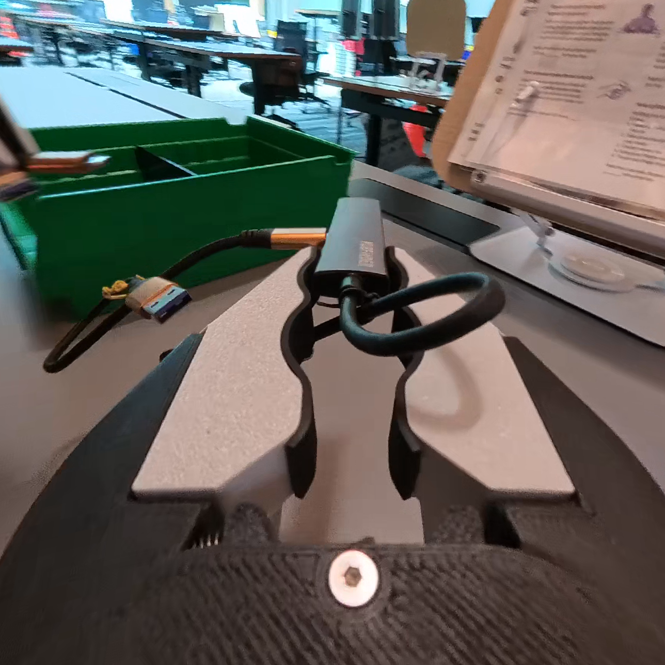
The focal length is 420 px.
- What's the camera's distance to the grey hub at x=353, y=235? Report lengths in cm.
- 13.9 cm.
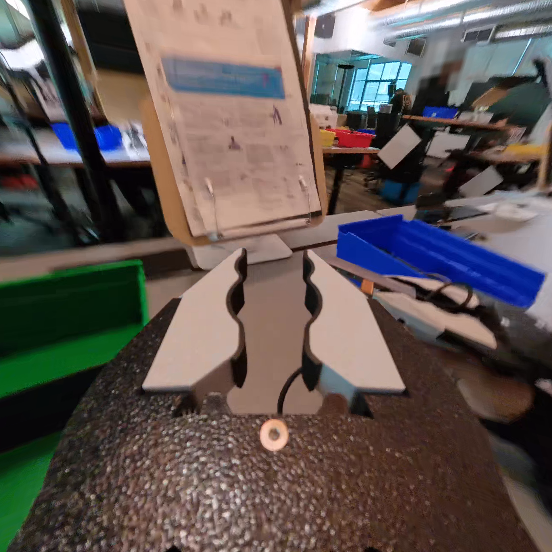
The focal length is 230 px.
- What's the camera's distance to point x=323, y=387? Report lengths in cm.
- 7.2 cm.
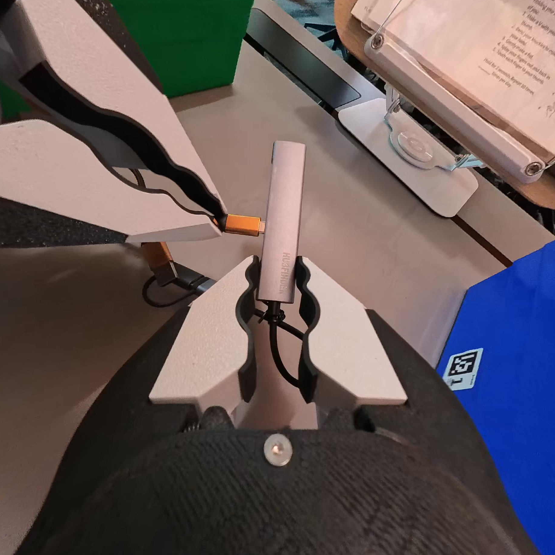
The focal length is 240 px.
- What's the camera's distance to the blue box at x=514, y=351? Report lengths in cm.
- 16.3 cm.
